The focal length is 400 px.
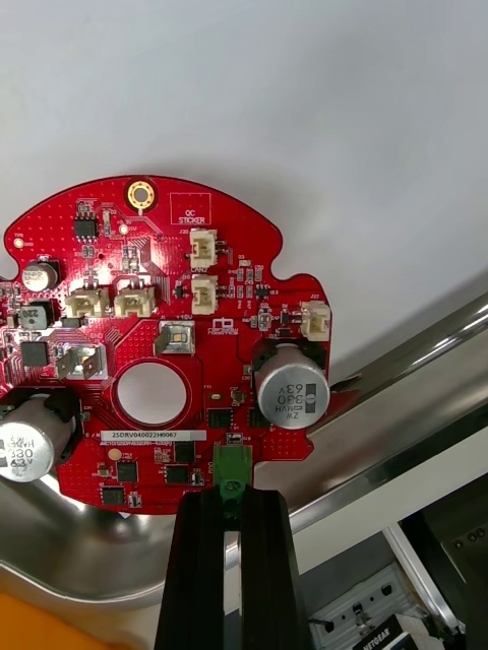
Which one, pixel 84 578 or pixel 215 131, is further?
pixel 84 578

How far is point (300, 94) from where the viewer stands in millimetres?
108

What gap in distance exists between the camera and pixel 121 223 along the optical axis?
9.4 cm

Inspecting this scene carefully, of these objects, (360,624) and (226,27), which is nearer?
(226,27)

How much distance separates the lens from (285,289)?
101 millimetres

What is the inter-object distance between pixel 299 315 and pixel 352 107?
0.062 metres

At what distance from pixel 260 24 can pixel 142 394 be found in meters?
0.100

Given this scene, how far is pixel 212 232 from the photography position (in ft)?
0.310

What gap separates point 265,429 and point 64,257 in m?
0.070

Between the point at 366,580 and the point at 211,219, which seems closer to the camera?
the point at 211,219

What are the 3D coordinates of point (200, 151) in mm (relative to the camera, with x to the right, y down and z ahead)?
(-9, -45, 110)

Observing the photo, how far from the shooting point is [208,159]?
0.111 meters

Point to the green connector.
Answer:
(232, 469)

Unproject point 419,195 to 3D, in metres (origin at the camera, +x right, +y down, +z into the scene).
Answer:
(0.059, -0.038, 0.126)

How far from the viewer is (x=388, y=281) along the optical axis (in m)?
0.138

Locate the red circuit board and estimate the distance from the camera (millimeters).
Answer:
(153, 305), 99 millimeters

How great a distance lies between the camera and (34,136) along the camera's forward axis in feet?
0.333

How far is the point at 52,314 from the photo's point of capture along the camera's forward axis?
101 mm

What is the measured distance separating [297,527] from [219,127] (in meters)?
0.134
